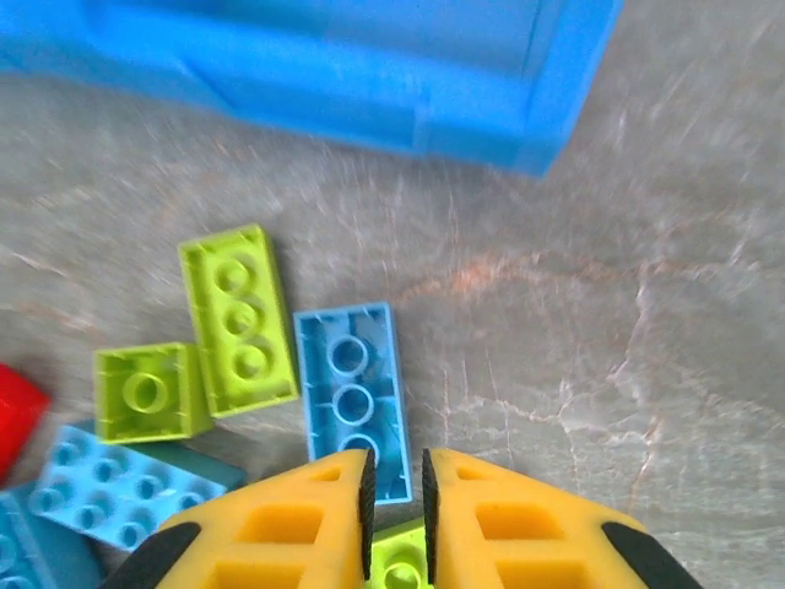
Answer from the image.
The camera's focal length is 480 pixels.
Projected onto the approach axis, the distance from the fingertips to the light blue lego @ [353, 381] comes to 2.6 inches.
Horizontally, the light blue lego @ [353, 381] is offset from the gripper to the left.
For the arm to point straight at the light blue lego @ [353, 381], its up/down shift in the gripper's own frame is 1.1 inches down.
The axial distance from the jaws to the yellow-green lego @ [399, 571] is 1.4 inches.
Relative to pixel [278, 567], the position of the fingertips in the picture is higher.
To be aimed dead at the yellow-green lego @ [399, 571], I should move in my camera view down.
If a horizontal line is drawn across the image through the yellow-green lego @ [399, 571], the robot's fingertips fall above it.
